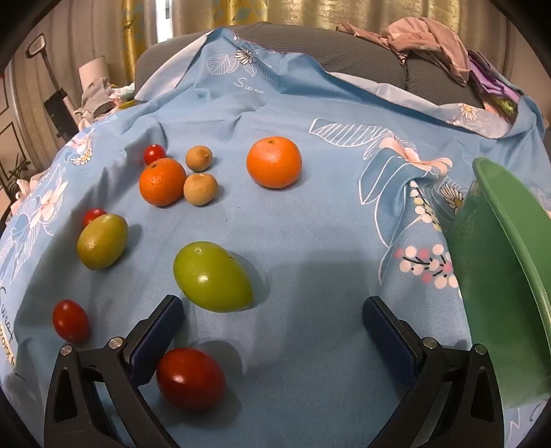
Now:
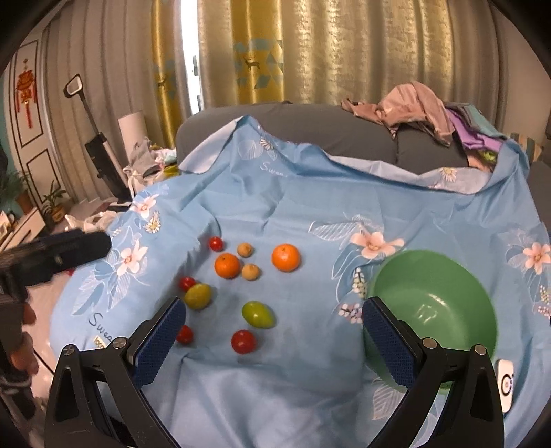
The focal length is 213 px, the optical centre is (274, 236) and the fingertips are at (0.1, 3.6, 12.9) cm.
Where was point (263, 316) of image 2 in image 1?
[223, 280]
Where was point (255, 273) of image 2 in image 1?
[205, 186]
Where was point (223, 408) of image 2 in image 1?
out of view
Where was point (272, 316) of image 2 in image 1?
[245, 280]
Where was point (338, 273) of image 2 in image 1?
[372, 195]
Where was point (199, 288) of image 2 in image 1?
[102, 226]
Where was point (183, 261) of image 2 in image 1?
[93, 185]
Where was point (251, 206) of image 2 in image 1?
[217, 107]
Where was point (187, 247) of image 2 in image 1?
[106, 164]
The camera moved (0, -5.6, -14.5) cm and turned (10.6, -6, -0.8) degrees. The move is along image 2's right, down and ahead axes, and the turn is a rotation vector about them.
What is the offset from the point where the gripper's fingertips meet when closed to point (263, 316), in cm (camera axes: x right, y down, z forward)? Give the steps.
In image 1: (223, 280)
Lens distortion: small
Without the rotation = (223, 280) rotated by (-10.6, 6, 0.8) degrees = (243, 321)
Shift in x = 243 - 263 = -20 px
Pixels from centre = 243 - 274 = -31 px
Depth = (focal length * move right - pixels from centre * move ahead) / shift = (213 * 0 - (-31) * (-14.5)) / (-20) = (0 - 449.5) / (-20) = -449.5 / (-20) = 22.5 cm
Right of the camera ~ -1.2 cm
Down from the camera ~ 8.9 cm
Offset = (right, down, depth) - fingertips = (-1.2, 8.9, 22.5) - (0.1, 3.6, 12.9) = (-1.3, 5.3, 9.6) cm
Is that point where the fingertips would close? no
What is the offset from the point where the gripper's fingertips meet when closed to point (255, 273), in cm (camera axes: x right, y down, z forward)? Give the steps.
In image 1: (205, 186)
Lens distortion: small
Without the rotation = (205, 186) rotated by (-10.6, 6, 0.8) degrees = (231, 226)
Shift in y = 226 - 273 = -47 px
Pixels from centre = 226 - 236 = -10 px
Depth = (focal length * move down - pixels from centre * move ahead) / shift = (213 * (-5.6) - (-10) * (-14.5)) / (-47) = (-1192.8 - 145) / (-47) = -1337.8 / (-47) = 28.5 cm
Right of the camera = (x - centre x) * depth / focal length = (255 - 274) * 28.5 / 213 = -2.5 cm
Down from the camera = (y - centre y) * depth / focal length = (273 - 236) * 28.5 / 213 = 5.0 cm
Offset = (right, down, depth) - fingertips = (-2.5, 5.0, 28.5) - (0.1, 3.6, 12.9) = (-2.6, 1.4, 15.6) cm
Is that point where the fingertips would close? no
